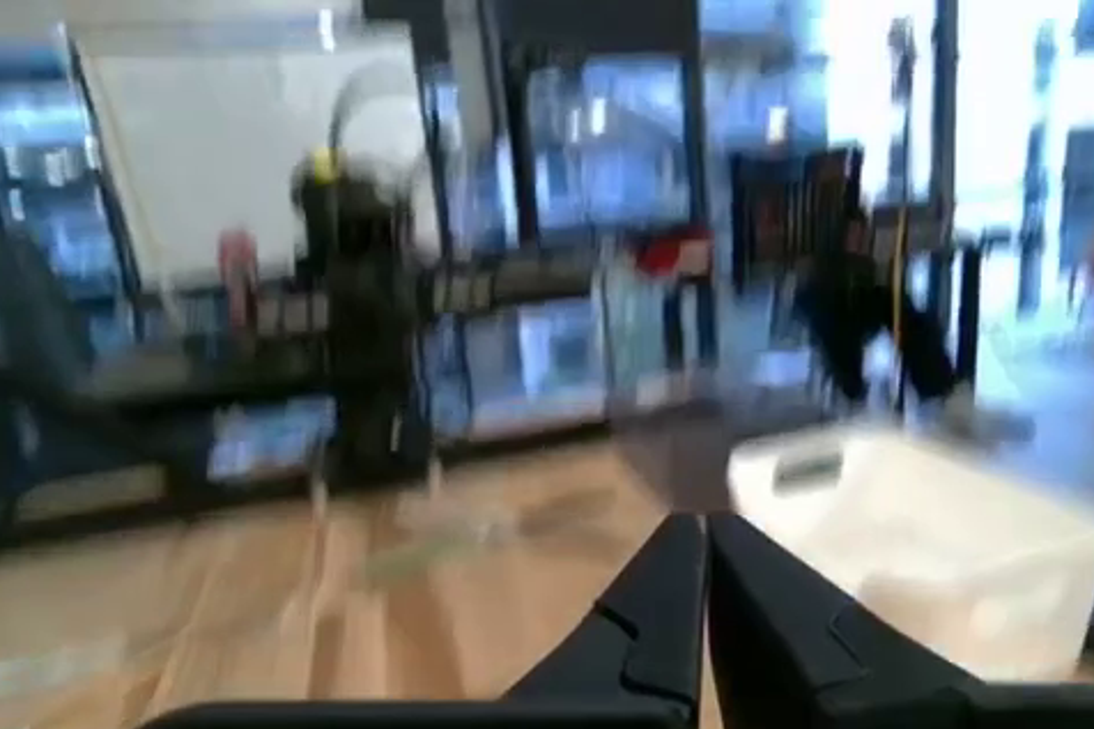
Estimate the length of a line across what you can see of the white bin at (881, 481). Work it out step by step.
Physical size ≈ 21.2 cm
Edge pixels: (729, 467), (1091, 613)
Apparent size = sqrt((1091 - 729)^2 + (613 - 467)^2) = 390 px
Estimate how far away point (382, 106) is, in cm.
282.6
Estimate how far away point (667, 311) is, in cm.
284.9
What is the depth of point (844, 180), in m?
2.455
